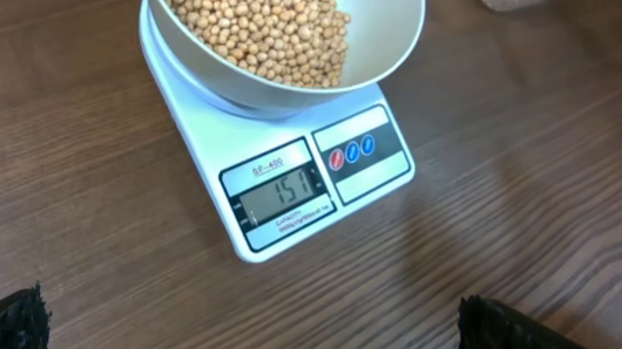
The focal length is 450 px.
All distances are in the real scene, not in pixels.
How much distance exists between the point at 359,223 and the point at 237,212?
3.83 inches

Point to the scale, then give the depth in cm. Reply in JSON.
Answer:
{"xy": [285, 191], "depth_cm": 29.0}

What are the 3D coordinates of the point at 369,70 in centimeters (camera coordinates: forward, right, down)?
(26.7, 3.4, -6.1)

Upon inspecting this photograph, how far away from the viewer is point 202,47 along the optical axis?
7.83 inches

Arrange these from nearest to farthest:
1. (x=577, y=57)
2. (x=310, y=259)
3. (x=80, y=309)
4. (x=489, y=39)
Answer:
(x=80, y=309) → (x=310, y=259) → (x=489, y=39) → (x=577, y=57)

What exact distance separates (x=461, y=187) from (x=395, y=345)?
138 mm

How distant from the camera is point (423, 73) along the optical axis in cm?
39.3

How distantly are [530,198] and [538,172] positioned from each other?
29mm

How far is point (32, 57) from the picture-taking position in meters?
0.26

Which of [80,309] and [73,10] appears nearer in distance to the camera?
[80,309]

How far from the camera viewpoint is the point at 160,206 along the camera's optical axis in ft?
0.89

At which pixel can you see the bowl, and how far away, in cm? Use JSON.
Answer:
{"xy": [388, 35], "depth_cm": 28.0}

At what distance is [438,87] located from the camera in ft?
1.30

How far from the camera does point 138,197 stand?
0.881 ft

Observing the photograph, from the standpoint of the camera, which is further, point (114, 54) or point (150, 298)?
point (114, 54)

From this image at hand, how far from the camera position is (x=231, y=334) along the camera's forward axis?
270 millimetres

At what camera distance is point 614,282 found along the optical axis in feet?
1.36

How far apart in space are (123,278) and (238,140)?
10.8cm

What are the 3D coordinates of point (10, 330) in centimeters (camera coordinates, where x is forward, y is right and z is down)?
(7.8, -5.6, 2.9)
